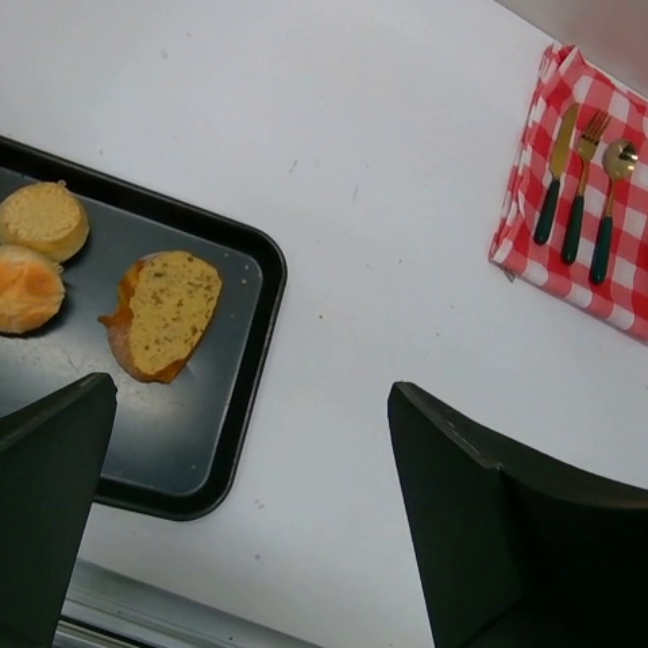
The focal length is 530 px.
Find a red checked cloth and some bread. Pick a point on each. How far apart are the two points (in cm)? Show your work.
Red checked cloth: at (631, 300), depth ≈ 56.0 cm
Bread: at (169, 293), depth ≈ 41.1 cm
Difference across the image ≈ 46.3 cm
Depth difference = 56.0 - 41.1 = 14.9 cm
Total distance = √(difference across the image² + depth difference²) = √(46.3² + 14.9²) = 48.6 cm
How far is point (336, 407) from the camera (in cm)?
45.7
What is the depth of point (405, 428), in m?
0.132
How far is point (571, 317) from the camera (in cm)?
54.5
